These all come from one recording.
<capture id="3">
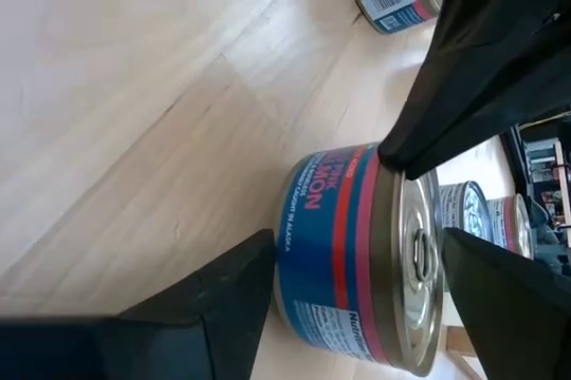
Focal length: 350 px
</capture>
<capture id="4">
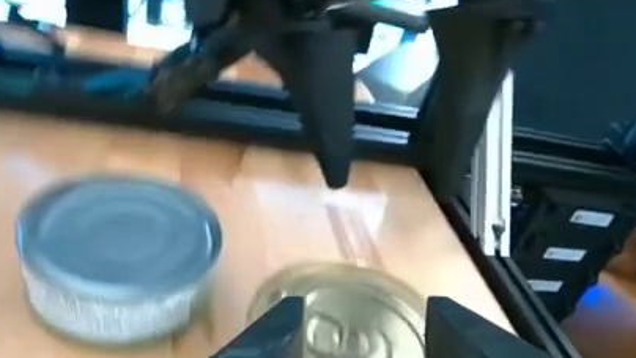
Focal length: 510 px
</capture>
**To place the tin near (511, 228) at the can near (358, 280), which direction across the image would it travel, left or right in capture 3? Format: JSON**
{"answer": "left"}

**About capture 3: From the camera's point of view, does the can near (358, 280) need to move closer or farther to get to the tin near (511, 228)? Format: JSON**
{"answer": "farther"}

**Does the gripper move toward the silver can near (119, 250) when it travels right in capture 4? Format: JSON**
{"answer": false}

